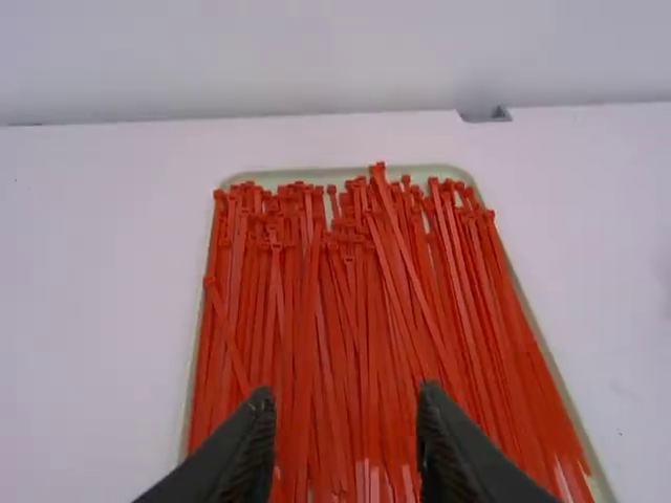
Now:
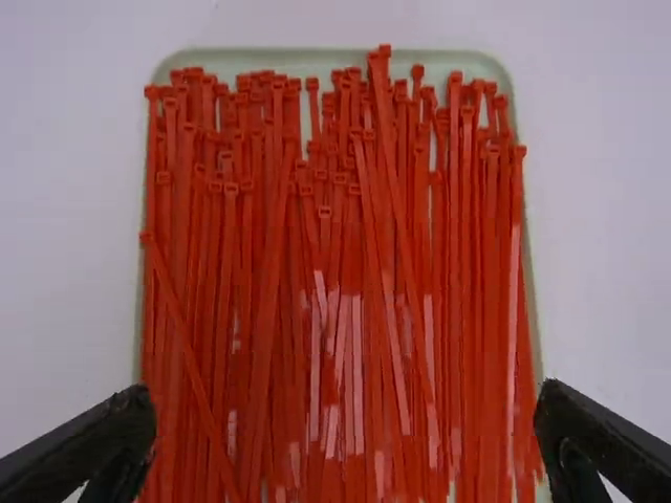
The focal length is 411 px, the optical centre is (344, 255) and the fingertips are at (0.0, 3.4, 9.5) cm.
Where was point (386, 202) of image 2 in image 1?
[396, 252]
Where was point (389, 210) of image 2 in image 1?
[399, 256]
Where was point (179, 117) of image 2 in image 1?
[237, 206]
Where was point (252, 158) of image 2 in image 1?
[291, 230]
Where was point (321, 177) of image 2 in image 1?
[343, 239]
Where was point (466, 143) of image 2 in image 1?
[449, 213]
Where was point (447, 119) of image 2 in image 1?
[432, 202]
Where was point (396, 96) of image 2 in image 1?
[393, 190]
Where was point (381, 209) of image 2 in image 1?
[392, 257]
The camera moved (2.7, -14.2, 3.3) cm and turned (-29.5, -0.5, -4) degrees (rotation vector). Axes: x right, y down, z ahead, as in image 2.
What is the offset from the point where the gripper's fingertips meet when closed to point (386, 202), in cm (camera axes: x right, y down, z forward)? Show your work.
In image 1: (396, 252)
Lens distortion: small
Without the rotation = (396, 252) rotated by (29.5, 0.5, 4) degrees = (416, 23)
Disparity in y = 23 - 202 = -179 px
Pixels from centre = 23 - 255 = -232 px
Depth = (focal length * move down - pixels from centre * move ahead) / disparity = (411 * (-14.2) - (-232) * 3.3) / (-179) = (-5836.2 - (-765.6)) / (-179) = -5070.6 / (-179) = 28.3 cm
Right of the camera = (x - centre x) * depth / focal length = (386 - 344) * 28.3 / 411 = 2.9 cm
Down from the camera = (y - centre y) * depth / focal length = (202 - 255) * 28.3 / 411 = -3.6 cm
Offset = (right, down, depth) - fingertips = (2.9, -3.6, 28.3) - (0.0, 3.4, 9.5) = (2.9, -7.0, 18.8) cm
If I closed now, would that point be between the fingertips? no
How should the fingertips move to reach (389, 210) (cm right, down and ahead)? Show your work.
In image 1: (399, 256)
Lens distortion: small
Without the rotation = (399, 256) rotated by (29.5, 0.5, 4) degrees = (419, 29)
Disparity in y = 29 - 210 = -181 px
Pixels from centre = 29 - 255 = -226 px
Depth = (focal length * move down - pixels from centre * move ahead) / disparity = (411 * (-14.2) - (-226) * 3.3) / (-181) = (-5836.2 - (-745.8)) / (-181) = -5090.4 / (-181) = 28.1 cm
Right of the camera = (x - centre x) * depth / focal length = (389 - 344) * 28.1 / 411 = 3.1 cm
Down from the camera = (y - centre y) * depth / focal length = (210 - 255) * 28.1 / 411 = -3.1 cm
Offset = (right, down, depth) - fingertips = (3.1, -3.1, 28.1) - (0.0, 3.4, 9.5) = (3.1, -6.5, 18.6) cm
If I closed now, would that point be between the fingertips? no
